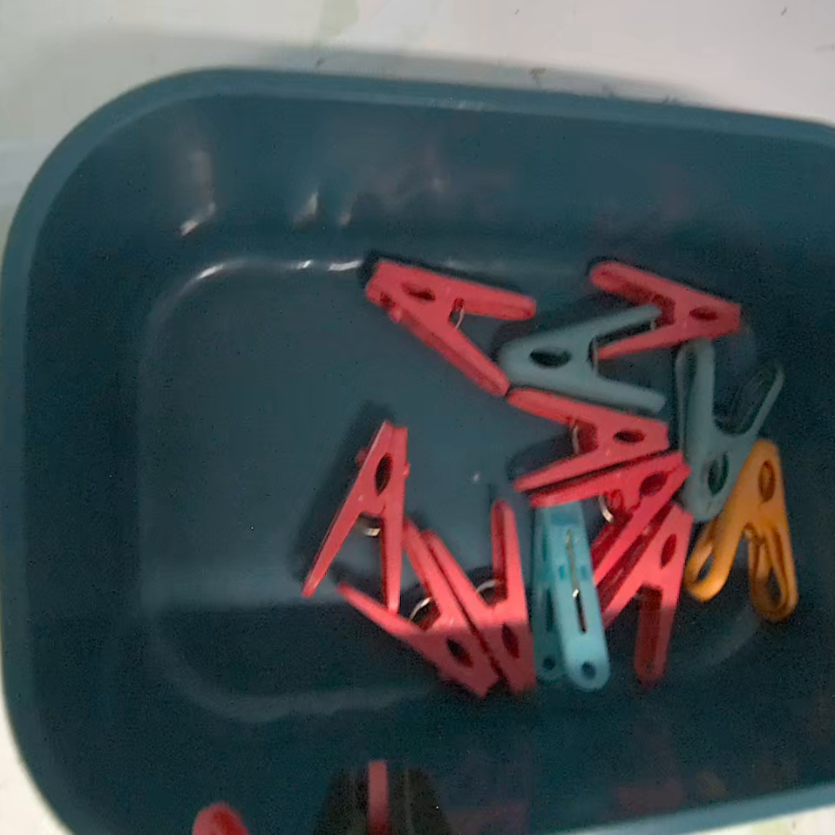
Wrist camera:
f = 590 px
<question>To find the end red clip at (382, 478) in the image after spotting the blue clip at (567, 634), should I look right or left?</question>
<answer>left</answer>
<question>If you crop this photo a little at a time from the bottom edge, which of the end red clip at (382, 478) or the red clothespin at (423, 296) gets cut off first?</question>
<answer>the end red clip</answer>
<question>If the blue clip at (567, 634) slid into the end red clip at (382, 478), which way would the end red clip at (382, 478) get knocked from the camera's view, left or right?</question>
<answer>left</answer>
